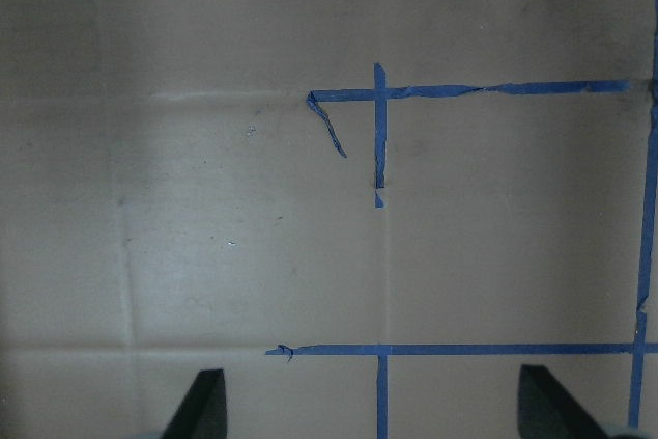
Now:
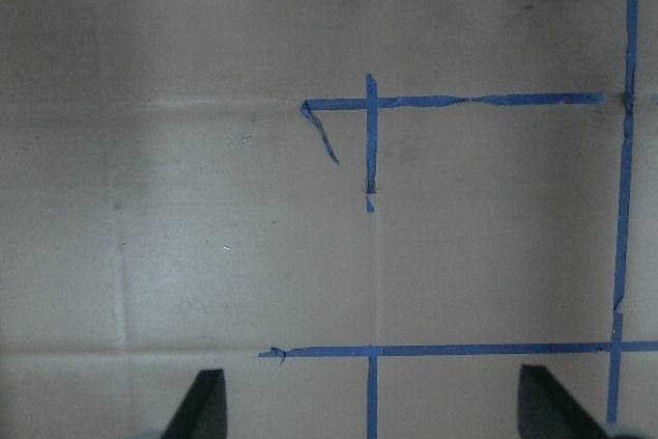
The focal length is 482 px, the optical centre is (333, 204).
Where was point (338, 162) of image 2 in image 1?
[345, 155]
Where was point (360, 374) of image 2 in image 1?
[369, 373]
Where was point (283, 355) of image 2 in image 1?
[290, 353]
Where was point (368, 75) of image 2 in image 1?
[376, 64]
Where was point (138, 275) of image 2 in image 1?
[143, 271]
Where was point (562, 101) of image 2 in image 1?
[583, 89]
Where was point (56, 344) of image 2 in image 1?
[64, 339]
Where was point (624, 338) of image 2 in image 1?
[647, 339]
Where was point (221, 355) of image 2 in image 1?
[228, 352]
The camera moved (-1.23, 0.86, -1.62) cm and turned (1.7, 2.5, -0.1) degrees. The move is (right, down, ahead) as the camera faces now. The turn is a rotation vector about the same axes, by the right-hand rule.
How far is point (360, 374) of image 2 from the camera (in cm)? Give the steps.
Same point in image 1: (369, 373)
Lens distortion: small
Without the rotation = (369, 373) rotated by (-1.7, -2.5, 0.1) degrees = (348, 389)
Disparity in y = 389 - 374 = 15 px
Pixels from centre = 389 - 204 = 185 px
Depth = (focal length · move down - pixels from centre · move ahead) / disparity = (482 · 0.86 - 185 · (-1.62)) / 15 = (414.52 - (-299.7)) / 15 = 714.22 / 15 = 47.6 cm
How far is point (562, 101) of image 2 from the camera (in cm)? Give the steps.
Same point in image 1: (583, 89)
Lens distortion: small
Without the rotation = (583, 89) rotated by (-1.7, -2.5, 0.1) degrees = (556, 107)
Disparity in x = 556 - 562 = -6 px, too small to triangulate
Depth ≈ 44.6 cm
